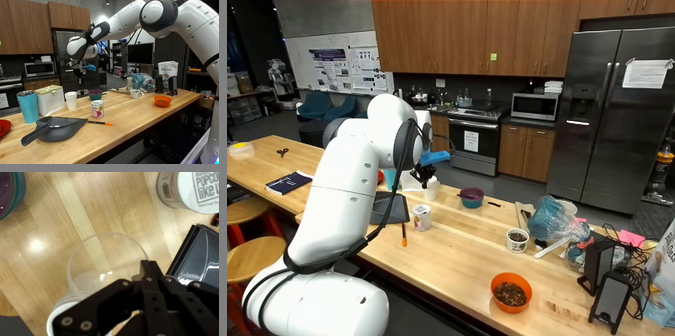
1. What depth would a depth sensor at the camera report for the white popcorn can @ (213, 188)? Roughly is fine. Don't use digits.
Seventeen centimetres
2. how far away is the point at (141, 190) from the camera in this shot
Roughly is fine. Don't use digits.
Twenty-six centimetres
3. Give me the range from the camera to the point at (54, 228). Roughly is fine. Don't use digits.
Twenty-eight centimetres
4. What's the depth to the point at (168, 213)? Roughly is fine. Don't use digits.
Twenty-seven centimetres
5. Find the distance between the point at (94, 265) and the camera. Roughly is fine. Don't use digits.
Thirty centimetres
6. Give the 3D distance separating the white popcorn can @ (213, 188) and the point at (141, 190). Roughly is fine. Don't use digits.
Eleven centimetres
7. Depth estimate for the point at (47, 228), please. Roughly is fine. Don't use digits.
Twenty-eight centimetres
